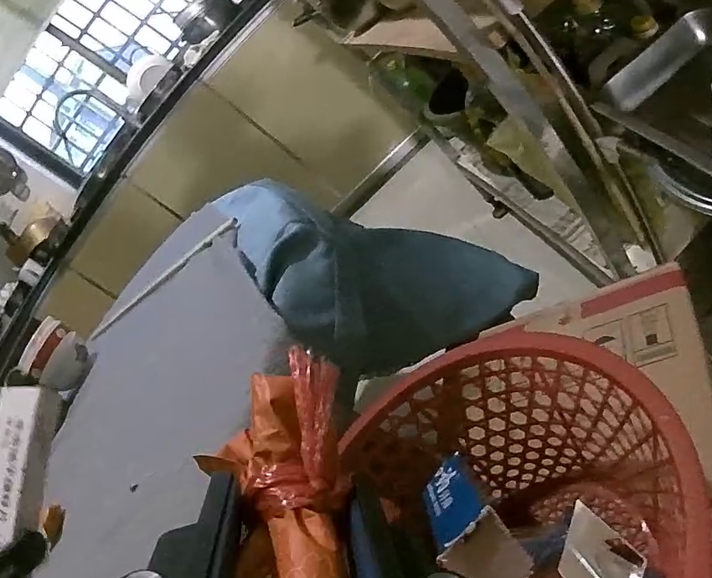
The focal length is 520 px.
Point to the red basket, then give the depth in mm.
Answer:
(688,514), 152 mm

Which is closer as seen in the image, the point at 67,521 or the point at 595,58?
the point at 67,521

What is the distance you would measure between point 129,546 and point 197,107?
1503 millimetres

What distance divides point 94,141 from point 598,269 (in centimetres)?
231.5

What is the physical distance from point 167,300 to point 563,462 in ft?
1.68

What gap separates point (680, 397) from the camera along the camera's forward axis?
302 millimetres

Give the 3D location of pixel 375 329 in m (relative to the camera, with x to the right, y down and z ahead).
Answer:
(0.016, 0.034, 0.424)

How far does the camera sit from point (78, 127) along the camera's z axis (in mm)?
2159

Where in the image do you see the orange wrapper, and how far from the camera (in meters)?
[299,548], 0.088 meters

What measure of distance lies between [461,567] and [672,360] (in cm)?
21.7

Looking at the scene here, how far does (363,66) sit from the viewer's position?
1.60 metres

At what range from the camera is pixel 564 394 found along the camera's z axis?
26.9 cm

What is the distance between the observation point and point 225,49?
1.50m

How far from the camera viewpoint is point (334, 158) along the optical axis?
1744mm

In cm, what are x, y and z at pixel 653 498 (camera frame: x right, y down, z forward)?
(16.8, 10.7, 23.3)

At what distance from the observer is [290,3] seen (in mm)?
1456

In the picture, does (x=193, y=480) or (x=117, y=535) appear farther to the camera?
(x=117, y=535)

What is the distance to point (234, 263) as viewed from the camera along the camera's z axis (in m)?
0.49

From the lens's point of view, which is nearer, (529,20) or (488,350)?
(488,350)
